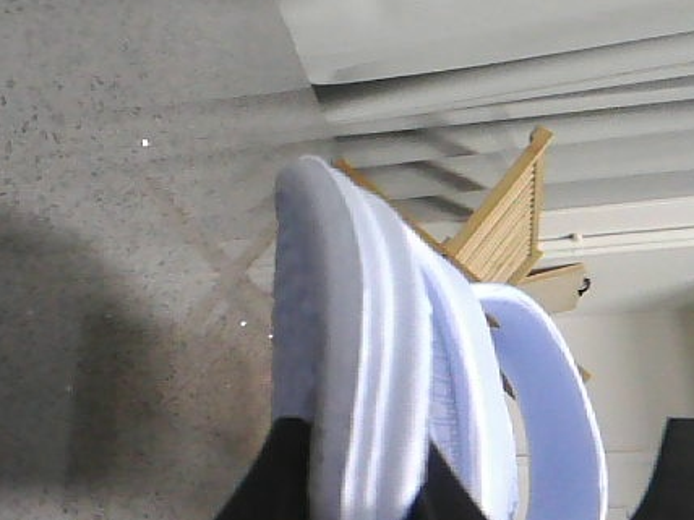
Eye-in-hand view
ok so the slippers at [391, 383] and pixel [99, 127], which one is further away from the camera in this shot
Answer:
Pixel [99, 127].
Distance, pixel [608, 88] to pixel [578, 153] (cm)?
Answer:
16.2 cm.
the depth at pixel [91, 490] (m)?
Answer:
0.339 m.
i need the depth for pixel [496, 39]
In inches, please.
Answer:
34.7 in.
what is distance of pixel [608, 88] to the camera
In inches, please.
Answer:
40.1 in.
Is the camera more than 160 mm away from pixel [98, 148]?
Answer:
Yep.
